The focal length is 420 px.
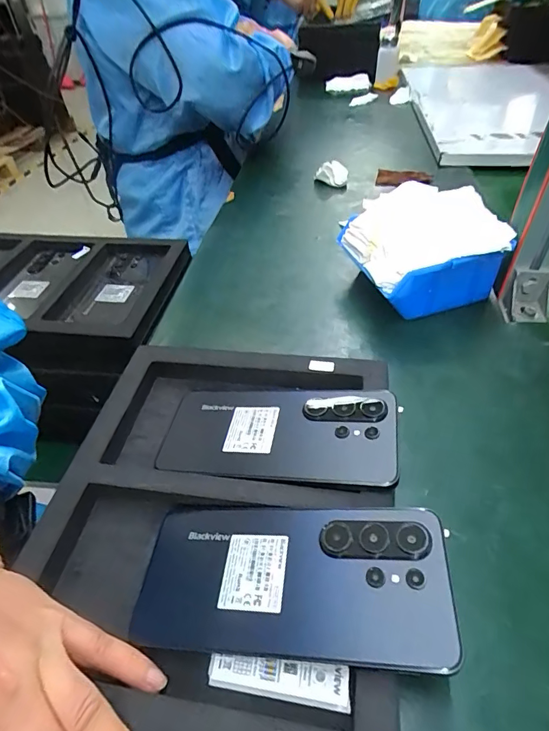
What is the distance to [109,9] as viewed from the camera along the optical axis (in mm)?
662

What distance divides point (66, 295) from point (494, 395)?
53.1 centimetres

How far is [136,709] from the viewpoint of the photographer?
0.194 meters

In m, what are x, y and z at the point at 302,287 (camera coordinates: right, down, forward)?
(0.032, -0.089, 0.476)

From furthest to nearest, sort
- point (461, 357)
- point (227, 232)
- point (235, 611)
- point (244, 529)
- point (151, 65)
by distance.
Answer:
point (151, 65), point (227, 232), point (461, 357), point (244, 529), point (235, 611)

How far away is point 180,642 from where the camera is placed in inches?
8.49

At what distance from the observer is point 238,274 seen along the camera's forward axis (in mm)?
506

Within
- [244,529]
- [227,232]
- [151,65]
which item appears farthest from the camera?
[151,65]

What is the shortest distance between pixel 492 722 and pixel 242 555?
145 millimetres

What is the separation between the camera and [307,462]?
10.88 inches

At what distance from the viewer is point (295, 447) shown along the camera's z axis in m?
0.288

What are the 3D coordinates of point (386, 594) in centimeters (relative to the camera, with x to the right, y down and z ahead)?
(5.7, 11.6, 21.1)

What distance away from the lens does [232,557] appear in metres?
0.243

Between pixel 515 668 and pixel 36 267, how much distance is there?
681mm

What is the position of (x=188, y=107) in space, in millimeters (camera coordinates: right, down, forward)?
(-151, -455, 736)

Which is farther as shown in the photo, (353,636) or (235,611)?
(235,611)

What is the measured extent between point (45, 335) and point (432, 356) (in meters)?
0.421

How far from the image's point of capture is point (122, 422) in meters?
0.320

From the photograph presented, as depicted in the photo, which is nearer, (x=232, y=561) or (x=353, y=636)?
(x=353, y=636)

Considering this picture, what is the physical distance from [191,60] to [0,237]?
421 mm

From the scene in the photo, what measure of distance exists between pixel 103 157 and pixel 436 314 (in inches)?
32.35

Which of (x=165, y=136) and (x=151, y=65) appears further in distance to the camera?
(x=165, y=136)

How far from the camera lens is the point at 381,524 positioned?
0.234m
